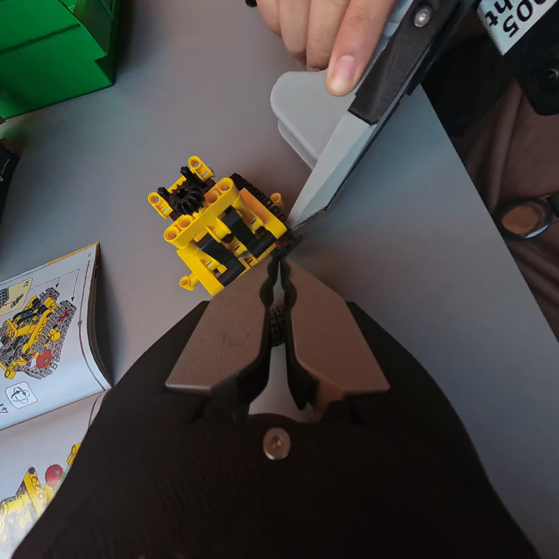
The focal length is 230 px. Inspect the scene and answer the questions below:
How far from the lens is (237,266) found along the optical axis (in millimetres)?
128

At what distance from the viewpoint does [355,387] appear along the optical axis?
64 mm

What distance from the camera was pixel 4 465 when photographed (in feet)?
0.461

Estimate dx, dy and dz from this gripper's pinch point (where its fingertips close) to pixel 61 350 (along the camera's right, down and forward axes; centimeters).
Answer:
(-14.4, 6.2, 0.3)

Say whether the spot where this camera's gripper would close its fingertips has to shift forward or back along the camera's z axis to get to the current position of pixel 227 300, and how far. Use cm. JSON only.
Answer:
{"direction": "back", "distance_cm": 5.7}

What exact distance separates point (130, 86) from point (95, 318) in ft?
0.816

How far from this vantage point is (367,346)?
0.251ft

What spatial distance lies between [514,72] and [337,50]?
0.114m

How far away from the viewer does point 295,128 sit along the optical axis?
12.7 cm

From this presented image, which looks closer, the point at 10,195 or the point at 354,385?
the point at 354,385

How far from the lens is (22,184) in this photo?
23.5 centimetres

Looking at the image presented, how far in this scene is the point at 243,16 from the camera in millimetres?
254

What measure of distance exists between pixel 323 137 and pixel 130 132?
0.212 metres

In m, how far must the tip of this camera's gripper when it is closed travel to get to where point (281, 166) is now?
0.086

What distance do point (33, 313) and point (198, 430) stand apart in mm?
203

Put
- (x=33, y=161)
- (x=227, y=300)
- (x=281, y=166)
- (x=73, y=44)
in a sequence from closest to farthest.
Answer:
(x=227, y=300) → (x=281, y=166) → (x=73, y=44) → (x=33, y=161)

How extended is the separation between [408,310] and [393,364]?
86mm

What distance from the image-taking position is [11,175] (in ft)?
0.786

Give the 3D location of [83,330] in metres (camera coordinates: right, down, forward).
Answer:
(-0.131, 0.034, 0.157)

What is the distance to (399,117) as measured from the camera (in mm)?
184

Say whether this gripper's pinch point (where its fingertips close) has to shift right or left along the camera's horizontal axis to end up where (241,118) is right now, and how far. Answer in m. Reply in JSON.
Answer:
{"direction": "left", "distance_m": 0.034}

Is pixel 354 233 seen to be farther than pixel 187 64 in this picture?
No

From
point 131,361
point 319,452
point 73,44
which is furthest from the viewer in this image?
point 73,44

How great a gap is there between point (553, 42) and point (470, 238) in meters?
0.098

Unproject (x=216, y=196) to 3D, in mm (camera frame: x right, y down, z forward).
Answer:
(-29, -38, 108)

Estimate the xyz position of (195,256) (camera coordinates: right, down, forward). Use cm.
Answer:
(-4.4, -1.2, 12.3)

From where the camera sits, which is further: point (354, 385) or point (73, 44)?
point (73, 44)
